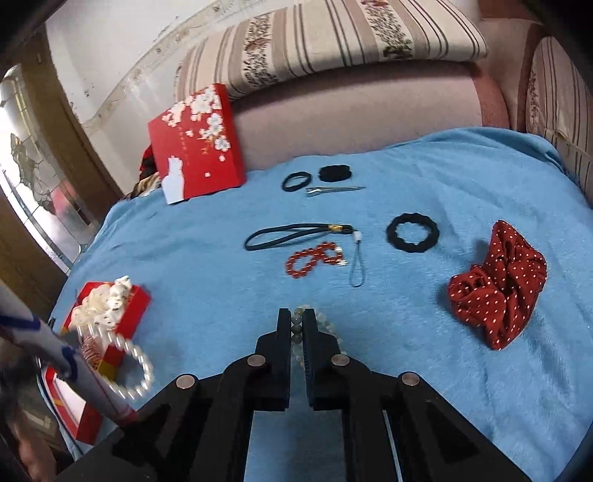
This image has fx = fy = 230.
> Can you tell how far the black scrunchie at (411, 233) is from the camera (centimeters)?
Approx. 21.4 centimeters
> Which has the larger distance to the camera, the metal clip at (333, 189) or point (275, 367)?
The metal clip at (333, 189)
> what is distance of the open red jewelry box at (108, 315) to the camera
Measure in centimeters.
Approx. 22.2 centimeters
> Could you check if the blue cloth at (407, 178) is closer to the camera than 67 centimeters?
Yes
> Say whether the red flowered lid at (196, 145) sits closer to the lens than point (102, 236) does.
Yes
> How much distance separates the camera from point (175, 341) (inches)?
Approx. 8.6 inches
